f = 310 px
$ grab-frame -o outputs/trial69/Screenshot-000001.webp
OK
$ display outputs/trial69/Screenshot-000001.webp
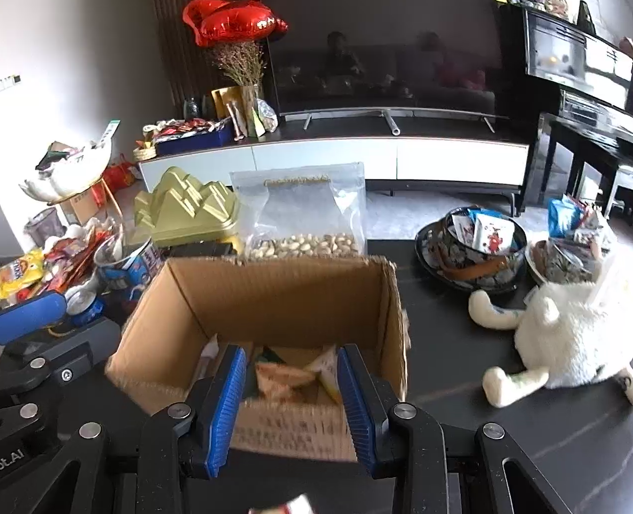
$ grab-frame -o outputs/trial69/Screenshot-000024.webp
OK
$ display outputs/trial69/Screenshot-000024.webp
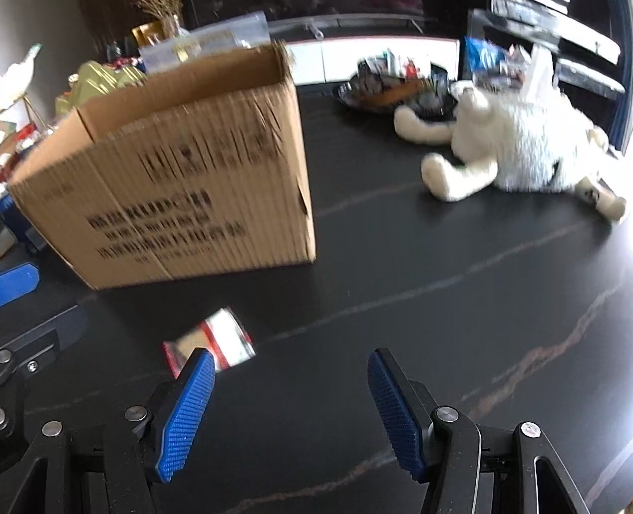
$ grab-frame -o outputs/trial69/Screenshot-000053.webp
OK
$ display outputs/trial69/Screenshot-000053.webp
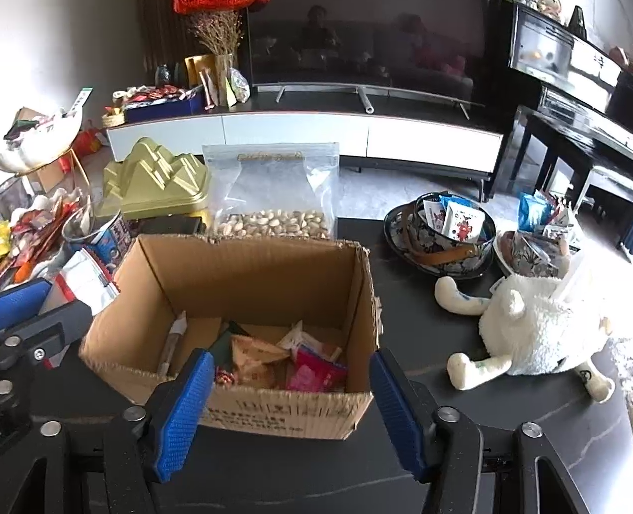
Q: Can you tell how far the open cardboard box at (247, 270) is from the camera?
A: ~31.5 cm
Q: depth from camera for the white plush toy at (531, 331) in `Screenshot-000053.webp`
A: ~29.7 cm
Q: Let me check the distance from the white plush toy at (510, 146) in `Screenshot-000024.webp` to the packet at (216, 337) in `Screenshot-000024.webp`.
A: ~33.6 cm
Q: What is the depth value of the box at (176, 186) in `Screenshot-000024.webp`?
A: ~18.1 cm
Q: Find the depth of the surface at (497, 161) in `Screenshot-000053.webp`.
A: ~129.0 cm
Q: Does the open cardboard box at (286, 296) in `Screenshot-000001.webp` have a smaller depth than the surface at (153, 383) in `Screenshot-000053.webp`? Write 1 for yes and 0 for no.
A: 0
